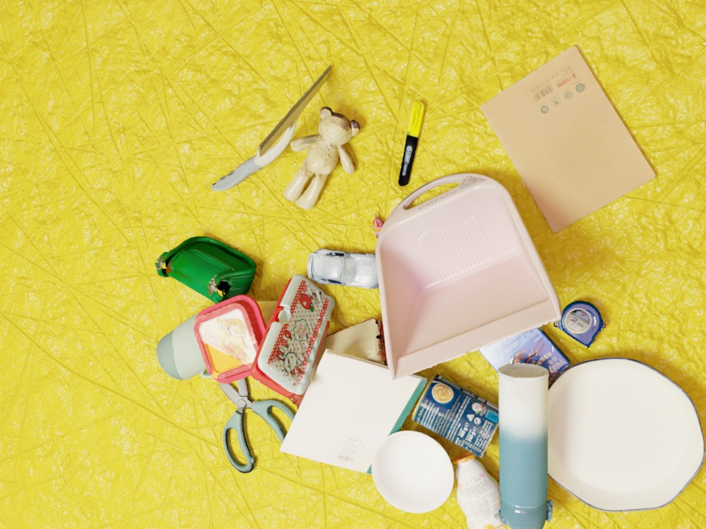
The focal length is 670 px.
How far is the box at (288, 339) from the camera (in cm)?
96.1
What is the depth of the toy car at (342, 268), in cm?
101.5
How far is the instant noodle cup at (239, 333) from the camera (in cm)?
102.4
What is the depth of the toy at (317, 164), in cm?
101.2
